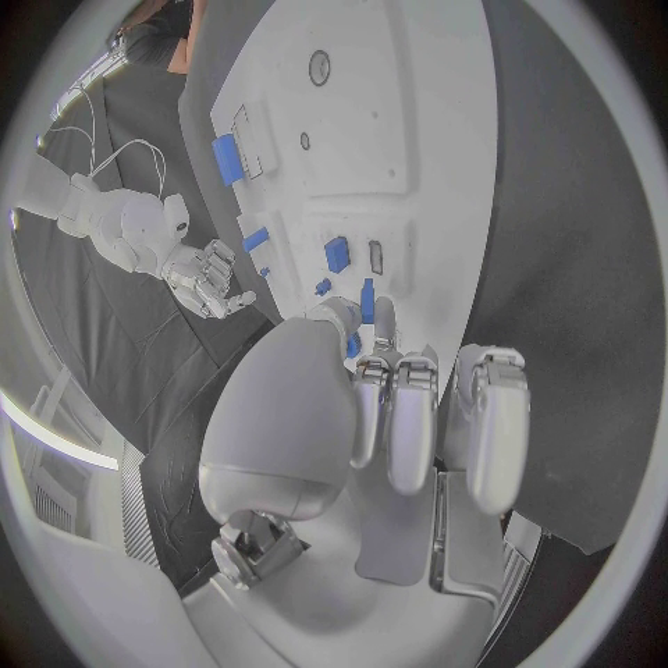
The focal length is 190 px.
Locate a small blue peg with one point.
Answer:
(366, 301)

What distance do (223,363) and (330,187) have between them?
1.192 m

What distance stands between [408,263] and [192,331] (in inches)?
46.45

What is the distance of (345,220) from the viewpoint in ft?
0.483

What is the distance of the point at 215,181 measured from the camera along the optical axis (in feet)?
1.162

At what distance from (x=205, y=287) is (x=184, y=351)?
3.214 feet

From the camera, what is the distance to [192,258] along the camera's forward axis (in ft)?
0.807

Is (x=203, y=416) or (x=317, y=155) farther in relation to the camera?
(x=203, y=416)

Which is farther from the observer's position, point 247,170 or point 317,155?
point 247,170

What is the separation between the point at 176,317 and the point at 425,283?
1187mm

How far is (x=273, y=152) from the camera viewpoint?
0.165m

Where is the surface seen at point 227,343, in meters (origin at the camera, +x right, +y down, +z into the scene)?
(-0.683, 0.042, 1.064)

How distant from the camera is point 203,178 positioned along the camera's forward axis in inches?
15.79

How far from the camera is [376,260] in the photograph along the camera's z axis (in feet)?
0.471

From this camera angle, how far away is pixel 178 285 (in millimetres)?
229

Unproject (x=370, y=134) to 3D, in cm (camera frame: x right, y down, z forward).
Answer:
(2.2, -10.3, 9.3)

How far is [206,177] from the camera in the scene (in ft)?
1.256

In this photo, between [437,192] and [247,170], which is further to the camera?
[247,170]
